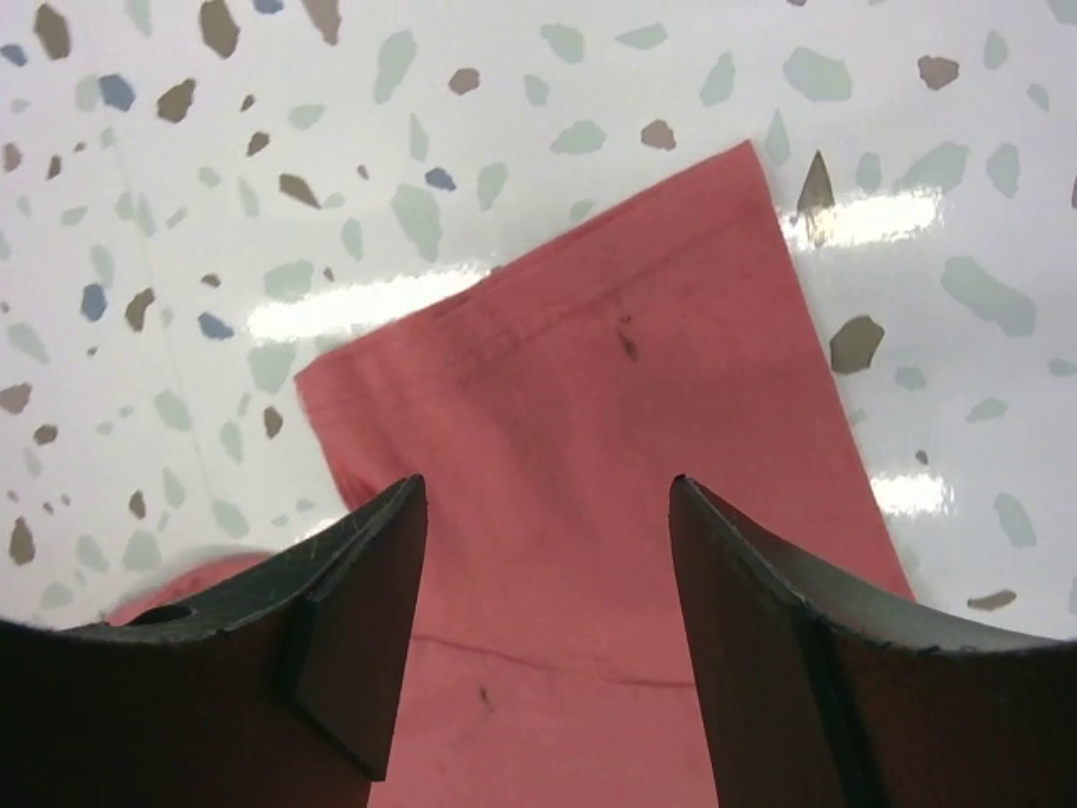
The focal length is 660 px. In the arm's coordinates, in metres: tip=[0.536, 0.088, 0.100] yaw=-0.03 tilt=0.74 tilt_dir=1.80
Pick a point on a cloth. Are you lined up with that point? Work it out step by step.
Cloth: at (636, 354)
Spot straight below the gripper: (603, 428)
Offset right in the picture ≈ 0.011 m
Offset up in the picture ≈ 0.026 m
Picture right, in the arm's axes = (cos(yaw), sin(yaw)) = (cos(-0.03), sin(-0.03)) = (1.000, -0.030)
Picture up, in the arm's axes = (-sin(yaw), cos(yaw)) = (0.030, 1.000)
Move = offset right × picture right + offset up × picture up = 0.011 × (1.000, -0.030) + 0.026 × (0.030, 1.000) = (0.012, 0.026) m
New position = tip + move = (0.536, 0.088) + (0.012, 0.026) = (0.548, 0.114) m
Length of the move = √(0.012² + 0.026²) = 0.029 m
Lined up (within 0.02 m)? 0.029 ≥ 0.02, so no
